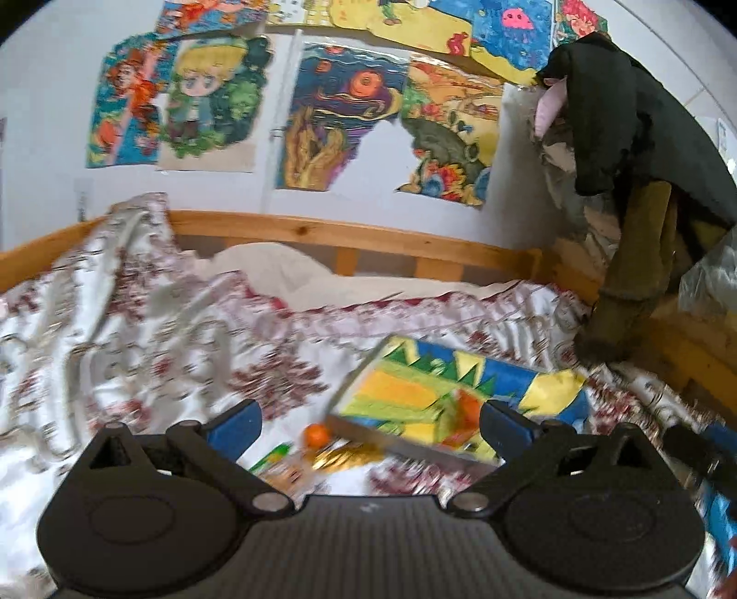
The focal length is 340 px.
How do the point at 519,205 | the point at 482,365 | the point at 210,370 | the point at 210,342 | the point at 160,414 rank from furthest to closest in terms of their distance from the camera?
the point at 519,205, the point at 482,365, the point at 210,342, the point at 210,370, the point at 160,414

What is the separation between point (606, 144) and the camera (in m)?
0.419

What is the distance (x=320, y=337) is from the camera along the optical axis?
0.634 m

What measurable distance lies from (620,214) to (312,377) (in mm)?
642

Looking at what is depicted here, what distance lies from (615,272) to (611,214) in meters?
0.157

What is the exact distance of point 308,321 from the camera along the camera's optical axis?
0.663 m

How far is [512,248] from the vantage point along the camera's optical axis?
0.879 metres

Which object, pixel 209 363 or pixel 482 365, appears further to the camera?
pixel 482 365

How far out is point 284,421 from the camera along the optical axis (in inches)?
16.92

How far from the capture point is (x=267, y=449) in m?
0.378

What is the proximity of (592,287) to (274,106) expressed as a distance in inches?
33.14

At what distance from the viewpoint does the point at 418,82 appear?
2.226 ft

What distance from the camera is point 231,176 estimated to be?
27.88 inches

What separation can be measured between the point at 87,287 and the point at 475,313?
0.713 meters

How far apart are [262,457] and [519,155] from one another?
2.946 ft

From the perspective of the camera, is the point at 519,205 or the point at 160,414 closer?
the point at 160,414

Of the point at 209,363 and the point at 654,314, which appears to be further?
the point at 654,314

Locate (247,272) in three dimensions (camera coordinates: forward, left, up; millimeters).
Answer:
(661, 254, 96)

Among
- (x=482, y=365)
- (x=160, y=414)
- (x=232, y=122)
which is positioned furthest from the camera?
(x=232, y=122)

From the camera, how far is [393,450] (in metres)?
0.390

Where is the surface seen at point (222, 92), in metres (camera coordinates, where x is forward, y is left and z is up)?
(0.618, 0.353, 0.536)

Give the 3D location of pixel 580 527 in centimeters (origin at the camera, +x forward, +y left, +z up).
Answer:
(4.4, -3.7, -3.7)

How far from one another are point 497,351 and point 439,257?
28.2 cm
